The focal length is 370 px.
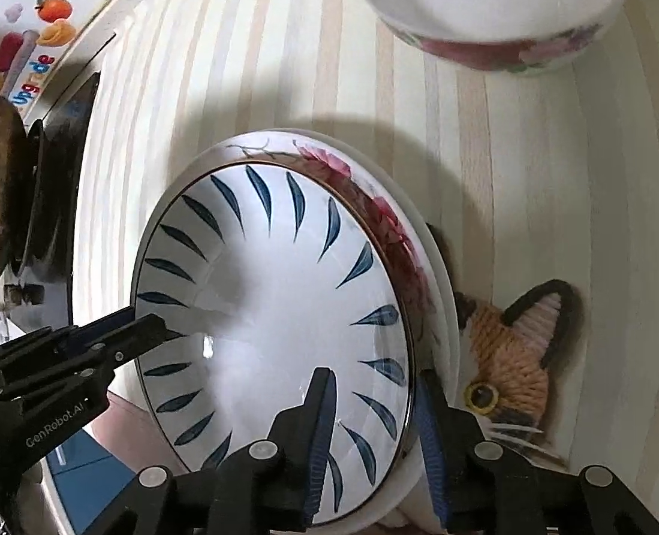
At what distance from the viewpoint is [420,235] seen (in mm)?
120

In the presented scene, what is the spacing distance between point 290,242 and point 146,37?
34.0 centimetres

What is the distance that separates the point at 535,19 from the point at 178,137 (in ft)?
0.818

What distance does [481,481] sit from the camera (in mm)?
65

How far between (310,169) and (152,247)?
0.112 meters

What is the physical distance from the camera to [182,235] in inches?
7.59

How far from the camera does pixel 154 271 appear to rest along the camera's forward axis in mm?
199

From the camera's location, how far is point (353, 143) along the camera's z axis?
18.0cm

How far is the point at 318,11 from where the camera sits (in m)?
0.195

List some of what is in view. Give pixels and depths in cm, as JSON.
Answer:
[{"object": "blue-leaf bowl", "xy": [280, 310], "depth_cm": 18.1}, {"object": "knitted cat mat", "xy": [514, 358], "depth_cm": 13.8}]

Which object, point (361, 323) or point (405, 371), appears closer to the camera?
point (405, 371)

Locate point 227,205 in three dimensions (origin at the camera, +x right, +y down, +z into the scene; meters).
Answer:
(-0.051, -0.031, 0.180)

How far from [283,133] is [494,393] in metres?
0.143

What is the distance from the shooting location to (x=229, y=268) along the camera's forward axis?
197mm

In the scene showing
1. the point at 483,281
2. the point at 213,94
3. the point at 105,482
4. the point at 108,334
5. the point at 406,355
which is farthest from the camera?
the point at 105,482

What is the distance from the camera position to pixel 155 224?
190 millimetres

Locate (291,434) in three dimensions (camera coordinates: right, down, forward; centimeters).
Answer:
(-1.0, 4.1, 8.4)

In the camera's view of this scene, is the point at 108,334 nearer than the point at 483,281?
No
